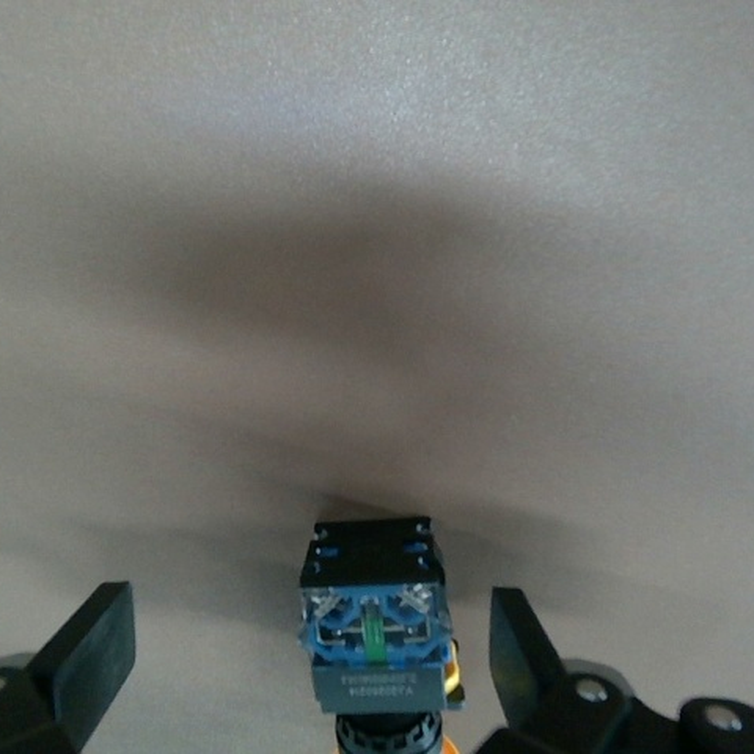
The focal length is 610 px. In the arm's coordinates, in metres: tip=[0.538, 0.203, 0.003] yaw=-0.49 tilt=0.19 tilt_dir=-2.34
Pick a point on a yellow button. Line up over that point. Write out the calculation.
Yellow button: at (374, 605)
Going straight down, the gripper lands at: (317, 600)
Error right in the picture: about 0.016 m
Error up in the picture: about 0.013 m
Picture right, in the arm's axes = (cos(yaw), sin(yaw)) = (cos(-0.49), sin(-0.49)) = (0.882, -0.471)
Picture up, in the arm's axes = (-sin(yaw), cos(yaw)) = (0.471, 0.882)
Move = error right * picture right + error up * picture up = 0.016 * (0.882, -0.471) + 0.013 * (0.471, 0.882) = (0.020, 0.004) m
Goal = tip + move = (0.538, 0.203) + (0.020, 0.004) = (0.558, 0.207) m
Distance to move = sqrt(0.020^2 + 0.004^2) = 0.02040 m
Lined up already (within 0.02 m)? 0.02040 >= 0.02, so no
